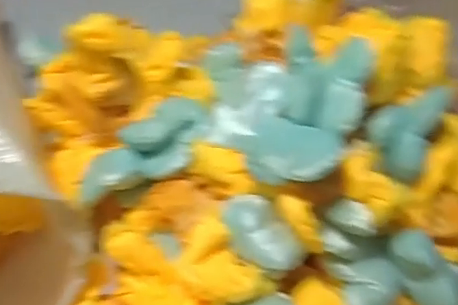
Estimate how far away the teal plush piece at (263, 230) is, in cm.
62.0
